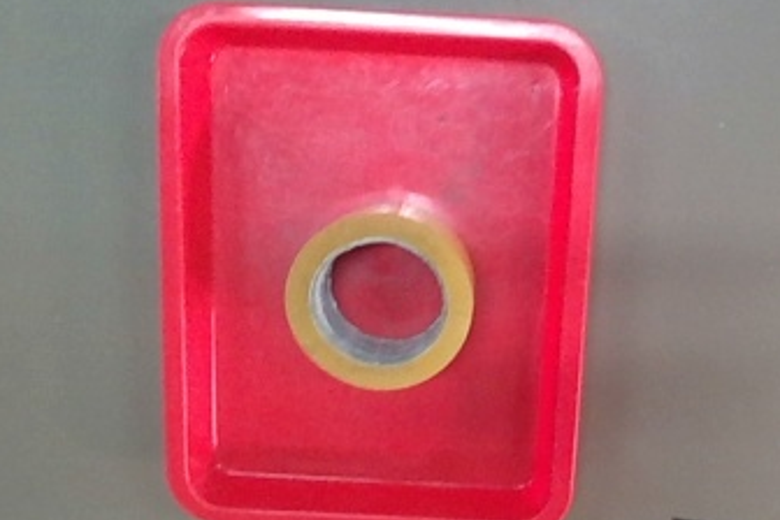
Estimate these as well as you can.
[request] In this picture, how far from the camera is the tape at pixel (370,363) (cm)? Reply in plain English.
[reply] The tape at pixel (370,363) has a depth from the camera of 55.8 cm.
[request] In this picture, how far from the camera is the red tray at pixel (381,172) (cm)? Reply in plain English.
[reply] The red tray at pixel (381,172) has a depth from the camera of 57.6 cm.
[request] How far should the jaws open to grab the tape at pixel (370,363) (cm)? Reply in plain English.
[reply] The width of the tape at pixel (370,363) is 11.2 cm.
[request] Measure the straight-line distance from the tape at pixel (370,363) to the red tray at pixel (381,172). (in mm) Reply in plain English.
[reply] The segment joining the tape at pixel (370,363) and the red tray at pixel (381,172) has a length of 121 mm.
